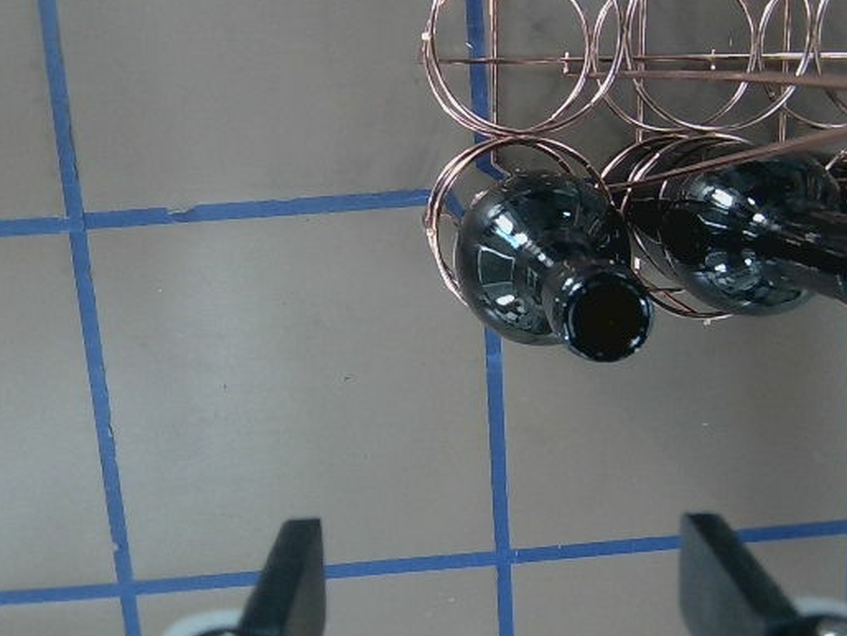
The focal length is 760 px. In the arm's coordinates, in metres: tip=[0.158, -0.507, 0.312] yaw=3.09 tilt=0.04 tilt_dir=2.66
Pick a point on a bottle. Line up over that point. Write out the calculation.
Bottle: at (564, 277)
Going straight down, the gripper lands at: (445, 305)
Gap right in the picture: about 0.028 m
Gap up in the picture: about 0.046 m
Picture right, in the arm's axes = (cos(yaw), sin(yaw)) = (cos(3.09), sin(3.09)) = (-0.999, 0.052)
Picture up, in the arm's axes = (-sin(yaw), cos(yaw)) = (-0.052, -0.999)
Move = gap right * picture right + gap up * picture up = 0.028 * (-0.999, 0.052) + 0.046 * (-0.052, -0.999) = (-0.030, -0.044) m
New position = tip + move = (0.158, -0.507) + (-0.030, -0.044) = (0.128, -0.551) m
Distance to move = sqrt((-0.030)^2 + (-0.044)^2) = 0.053 m
Lined up to begin with (within 0.02 m)? 0.053 >= 0.02, so no
